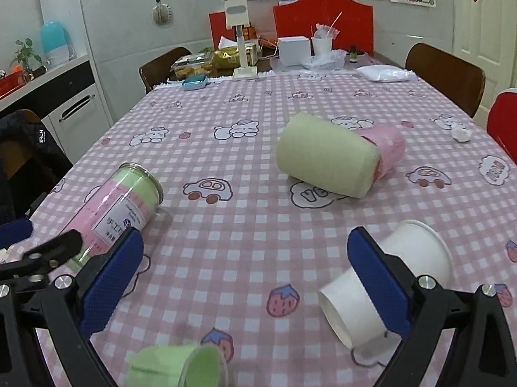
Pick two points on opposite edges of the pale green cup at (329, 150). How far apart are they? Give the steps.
True size ~ 7.3 cm
Endpoints: (314, 186), (340, 126)
Size in the image = sqrt((340 - 314)**2 + (186 - 126)**2) = 65 px
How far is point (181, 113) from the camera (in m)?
0.553
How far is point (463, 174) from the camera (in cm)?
26.5
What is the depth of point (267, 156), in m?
0.370
